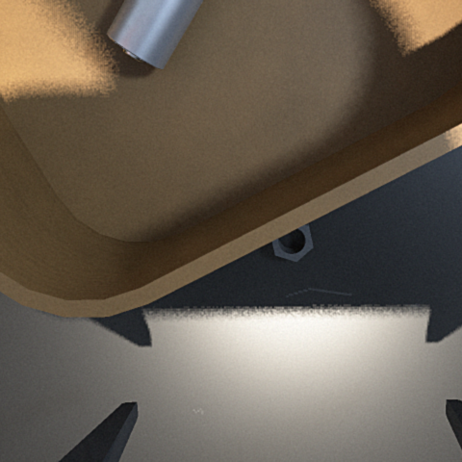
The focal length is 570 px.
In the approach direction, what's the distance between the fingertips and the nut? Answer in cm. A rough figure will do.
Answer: 3
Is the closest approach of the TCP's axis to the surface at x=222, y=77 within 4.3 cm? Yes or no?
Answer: No.
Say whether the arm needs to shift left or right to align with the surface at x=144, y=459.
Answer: left
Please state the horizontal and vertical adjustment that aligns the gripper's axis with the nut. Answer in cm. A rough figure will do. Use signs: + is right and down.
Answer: +0, -4
